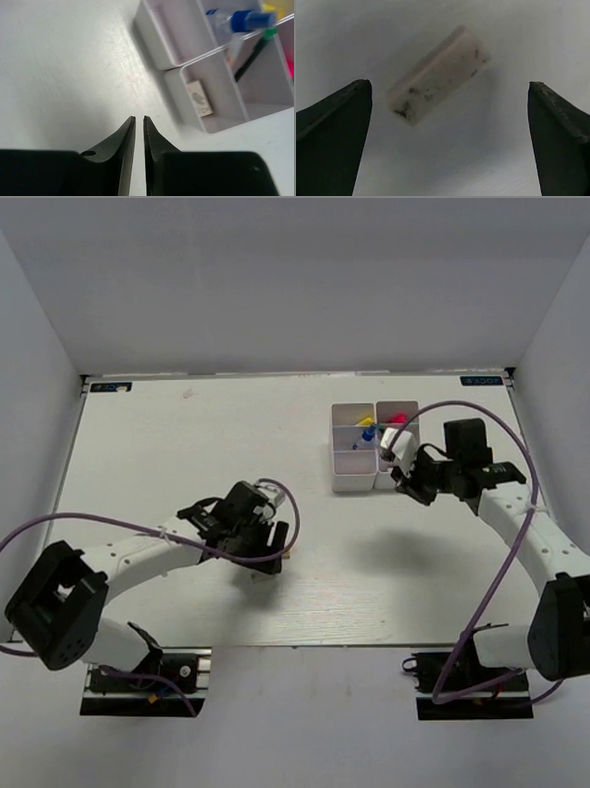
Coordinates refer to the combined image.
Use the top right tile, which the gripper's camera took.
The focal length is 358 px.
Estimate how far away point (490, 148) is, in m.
0.210
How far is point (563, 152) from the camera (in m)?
0.096
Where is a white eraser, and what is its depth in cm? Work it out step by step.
Pixel: (440, 75)
Opposite edges: (395, 114), (478, 39)
Span in the image = sqrt((478 - 395)**2 + (114 - 39)**2) = 112 px
Actual span ~ 5.4 cm
Distance from the camera = focal length * actual span / span in the image = 358 * 5.4 / 112 = 17.3 cm
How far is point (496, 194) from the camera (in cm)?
22.7
